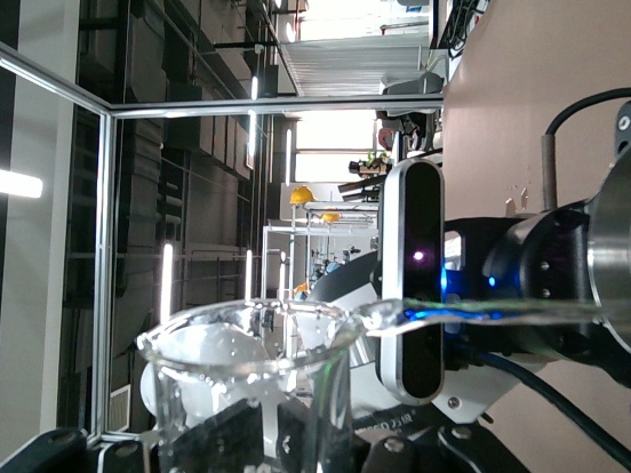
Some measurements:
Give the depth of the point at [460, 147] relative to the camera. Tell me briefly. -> Looks like 118.3 cm.
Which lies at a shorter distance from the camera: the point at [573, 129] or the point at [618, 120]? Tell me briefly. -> That's the point at [618, 120].
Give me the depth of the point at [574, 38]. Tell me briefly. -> Maybe 53.9 cm.
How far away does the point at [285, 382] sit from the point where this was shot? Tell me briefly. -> It's roughly 9.4 cm from the lens.
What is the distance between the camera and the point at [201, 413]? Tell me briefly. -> The depth is 9.2 cm.
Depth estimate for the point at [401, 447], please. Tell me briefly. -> It's roughly 10.8 cm from the lens.
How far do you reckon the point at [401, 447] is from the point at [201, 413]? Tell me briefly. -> Approximately 5.0 cm.
